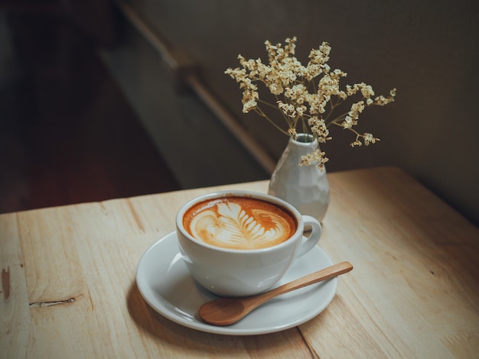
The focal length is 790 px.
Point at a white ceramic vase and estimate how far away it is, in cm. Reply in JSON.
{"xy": [301, 179], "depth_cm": 73.5}
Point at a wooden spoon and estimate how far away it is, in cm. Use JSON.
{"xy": [250, 303], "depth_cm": 62.6}
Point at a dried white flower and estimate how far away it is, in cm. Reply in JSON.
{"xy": [304, 93], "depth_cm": 67.4}
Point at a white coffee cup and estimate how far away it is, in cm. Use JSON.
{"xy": [243, 260], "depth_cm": 60.3}
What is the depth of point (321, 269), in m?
0.675
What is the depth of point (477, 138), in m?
0.787
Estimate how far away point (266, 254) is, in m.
0.605
